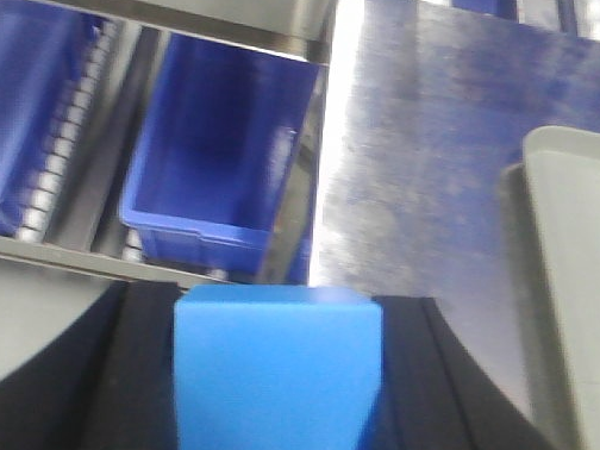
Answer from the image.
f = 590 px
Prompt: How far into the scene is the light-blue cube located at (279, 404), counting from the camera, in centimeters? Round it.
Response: around 9 centimeters

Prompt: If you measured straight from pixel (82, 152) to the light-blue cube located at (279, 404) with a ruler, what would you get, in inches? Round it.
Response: around 40 inches

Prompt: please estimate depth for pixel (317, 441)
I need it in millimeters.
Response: around 95 millimeters

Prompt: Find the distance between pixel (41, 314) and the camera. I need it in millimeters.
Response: around 1071 millimeters

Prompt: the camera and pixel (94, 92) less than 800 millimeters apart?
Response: no

